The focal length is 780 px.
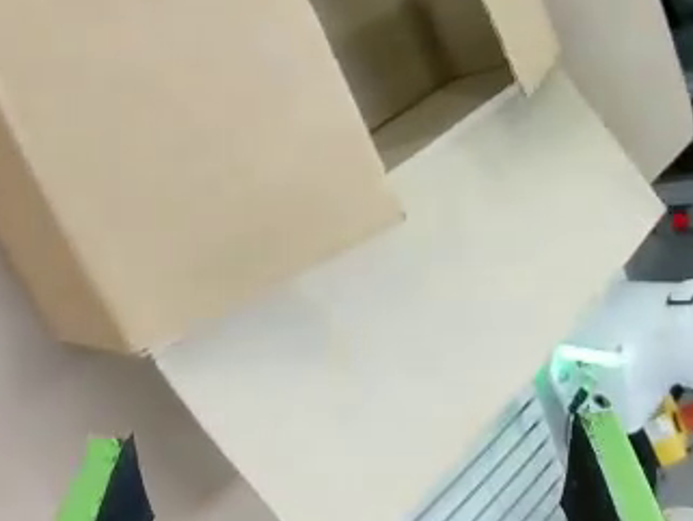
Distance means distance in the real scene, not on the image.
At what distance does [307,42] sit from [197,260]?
0.10 meters

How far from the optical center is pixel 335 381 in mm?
357

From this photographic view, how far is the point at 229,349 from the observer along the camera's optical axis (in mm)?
337

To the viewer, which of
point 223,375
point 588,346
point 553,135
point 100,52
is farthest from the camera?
point 588,346

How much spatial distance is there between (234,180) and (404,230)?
12.6 centimetres

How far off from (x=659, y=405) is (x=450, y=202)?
651mm

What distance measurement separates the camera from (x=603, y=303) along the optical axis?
841mm

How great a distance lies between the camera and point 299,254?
0.31m

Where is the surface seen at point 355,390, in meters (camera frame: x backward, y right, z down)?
(-0.361, 0.004, 0.060)

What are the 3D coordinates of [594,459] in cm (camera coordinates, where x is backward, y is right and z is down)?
(-12.3, 4.1, 3.3)

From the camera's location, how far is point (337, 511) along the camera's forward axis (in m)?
0.34

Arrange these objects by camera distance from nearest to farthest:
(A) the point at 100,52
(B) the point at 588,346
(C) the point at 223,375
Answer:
(A) the point at 100,52, (C) the point at 223,375, (B) the point at 588,346

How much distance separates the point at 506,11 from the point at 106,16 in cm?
22.5

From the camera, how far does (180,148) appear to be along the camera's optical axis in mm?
290

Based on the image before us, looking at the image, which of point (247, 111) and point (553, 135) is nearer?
point (247, 111)

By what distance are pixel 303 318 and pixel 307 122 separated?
0.326 feet

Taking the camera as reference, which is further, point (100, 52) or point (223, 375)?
point (223, 375)

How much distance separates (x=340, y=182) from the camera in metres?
0.31

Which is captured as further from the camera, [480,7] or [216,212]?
[480,7]

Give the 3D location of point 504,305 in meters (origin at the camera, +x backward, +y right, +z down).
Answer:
(-0.419, 0.086, 0.025)

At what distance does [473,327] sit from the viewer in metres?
0.41

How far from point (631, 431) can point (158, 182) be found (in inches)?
29.80

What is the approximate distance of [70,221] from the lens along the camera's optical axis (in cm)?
28.8
